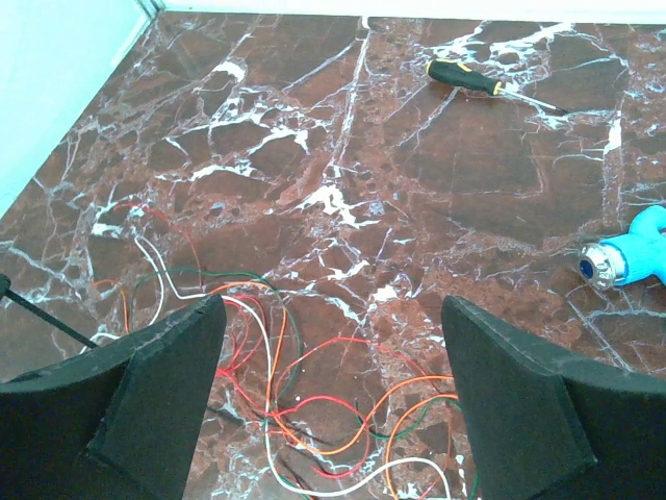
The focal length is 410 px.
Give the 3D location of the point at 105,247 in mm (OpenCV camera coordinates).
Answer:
(-285, -7, 501)

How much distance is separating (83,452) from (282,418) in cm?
30.5

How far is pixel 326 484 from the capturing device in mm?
323

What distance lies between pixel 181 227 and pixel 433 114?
1.044 ft

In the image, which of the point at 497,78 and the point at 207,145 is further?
the point at 207,145

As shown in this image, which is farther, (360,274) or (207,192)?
(207,192)

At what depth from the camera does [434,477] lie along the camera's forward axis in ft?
1.001

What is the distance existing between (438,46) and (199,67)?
351mm

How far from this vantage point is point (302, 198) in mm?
452

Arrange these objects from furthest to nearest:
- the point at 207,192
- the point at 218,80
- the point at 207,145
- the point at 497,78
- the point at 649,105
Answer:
the point at 218,80
the point at 207,145
the point at 207,192
the point at 497,78
the point at 649,105

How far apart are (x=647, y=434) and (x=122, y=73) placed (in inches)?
31.05

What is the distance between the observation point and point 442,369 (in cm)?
33.7

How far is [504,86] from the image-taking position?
1.456 feet

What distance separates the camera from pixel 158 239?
0.483 meters

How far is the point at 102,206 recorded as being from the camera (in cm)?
53.5

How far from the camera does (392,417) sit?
1.087 ft

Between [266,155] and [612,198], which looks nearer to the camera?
[612,198]

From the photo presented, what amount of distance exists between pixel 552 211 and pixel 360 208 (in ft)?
0.592

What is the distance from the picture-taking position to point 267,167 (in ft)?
1.592

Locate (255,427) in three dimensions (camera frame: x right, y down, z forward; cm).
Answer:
(-7.1, 15.3, 35.7)

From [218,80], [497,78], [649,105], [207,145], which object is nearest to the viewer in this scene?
[649,105]

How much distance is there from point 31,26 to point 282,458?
68.6cm

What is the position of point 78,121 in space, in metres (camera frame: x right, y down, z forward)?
(-0.406, -0.208, 0.638)
